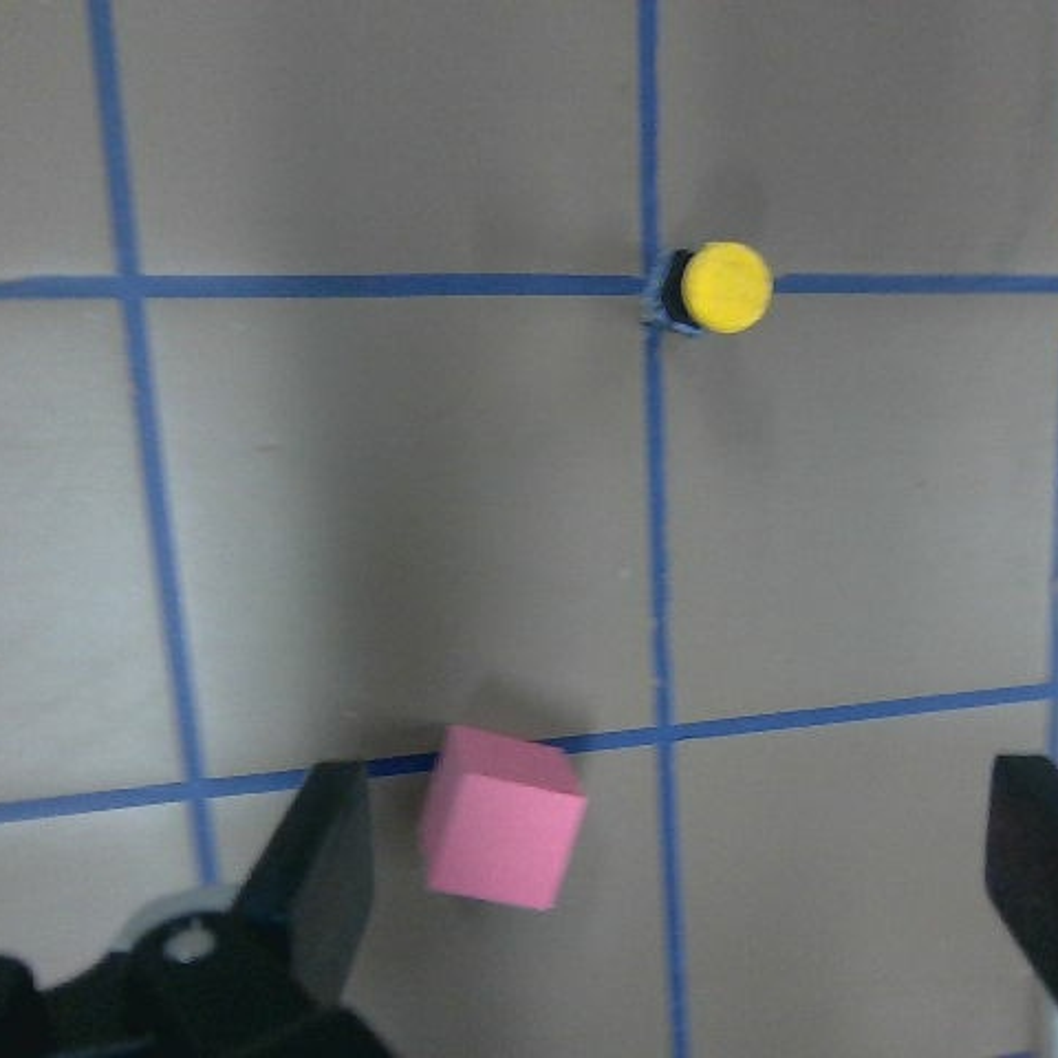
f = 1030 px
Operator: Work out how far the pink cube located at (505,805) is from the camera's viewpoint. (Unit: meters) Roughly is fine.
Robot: 0.47 meters
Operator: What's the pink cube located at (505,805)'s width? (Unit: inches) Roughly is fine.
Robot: 3 inches
